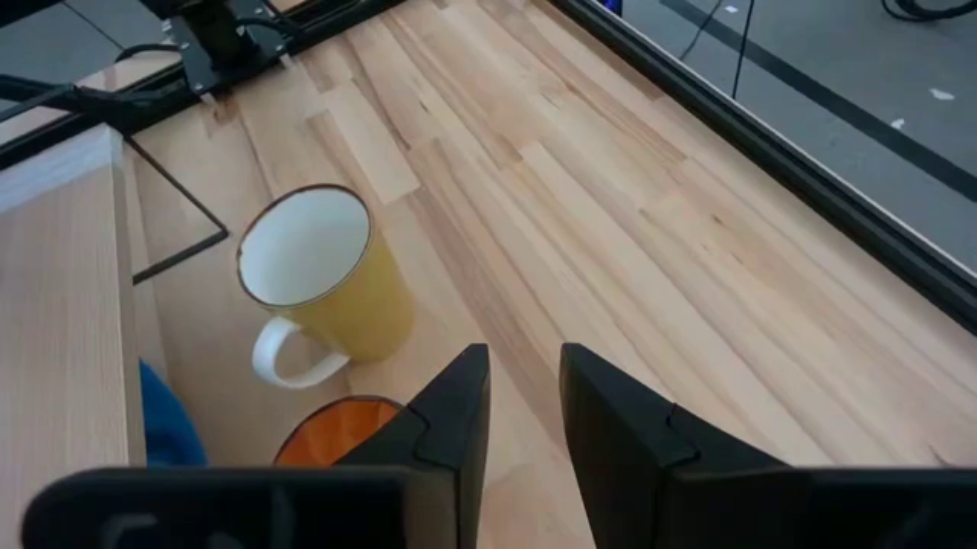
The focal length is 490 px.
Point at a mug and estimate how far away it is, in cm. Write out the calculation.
Location: (316, 267)
Endpoints: (260, 304), (390, 254)
Size in pixels = √((390 − 260)² + (304 − 254)²) = 139 px
Actual size ≈ 8.5 cm
Distance = focal length × actual size / size in pixels = 490 × 8.5 / 139 = 30.0 cm
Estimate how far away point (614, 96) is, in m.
0.503
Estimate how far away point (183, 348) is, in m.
0.432
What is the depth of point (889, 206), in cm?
132.2
